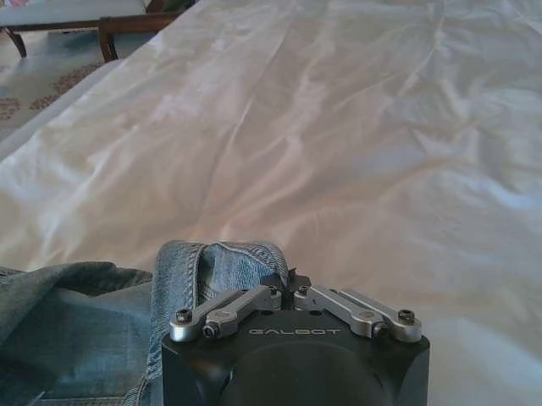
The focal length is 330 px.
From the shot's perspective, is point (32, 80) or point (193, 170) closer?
point (193, 170)

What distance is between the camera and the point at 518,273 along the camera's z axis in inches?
13.88

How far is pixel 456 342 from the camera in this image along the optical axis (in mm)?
308

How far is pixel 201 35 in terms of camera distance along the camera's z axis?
1.011 meters

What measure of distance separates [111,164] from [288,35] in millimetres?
607

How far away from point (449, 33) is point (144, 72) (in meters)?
0.784

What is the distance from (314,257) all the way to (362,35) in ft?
2.348

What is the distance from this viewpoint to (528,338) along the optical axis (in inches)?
11.79

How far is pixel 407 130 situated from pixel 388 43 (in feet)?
1.327

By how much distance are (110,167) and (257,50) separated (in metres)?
0.503

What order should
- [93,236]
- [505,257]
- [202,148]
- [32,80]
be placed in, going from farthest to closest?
[32,80], [202,148], [93,236], [505,257]

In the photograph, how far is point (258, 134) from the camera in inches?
22.93

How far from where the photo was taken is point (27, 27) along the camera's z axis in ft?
9.356

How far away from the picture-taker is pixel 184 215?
488mm

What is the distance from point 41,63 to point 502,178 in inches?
141.47

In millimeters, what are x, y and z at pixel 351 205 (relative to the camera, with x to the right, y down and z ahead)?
(115, 1, 450)

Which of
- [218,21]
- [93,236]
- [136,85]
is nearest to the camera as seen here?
[93,236]

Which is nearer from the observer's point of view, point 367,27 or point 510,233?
point 510,233

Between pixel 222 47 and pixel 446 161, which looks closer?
pixel 446 161

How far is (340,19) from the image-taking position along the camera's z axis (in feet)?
3.171

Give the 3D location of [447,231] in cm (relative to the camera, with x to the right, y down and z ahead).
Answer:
(21.9, 3.2, 40.0)

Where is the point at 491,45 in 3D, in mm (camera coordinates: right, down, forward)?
(510, -363, 746)

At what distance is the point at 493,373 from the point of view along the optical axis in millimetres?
286
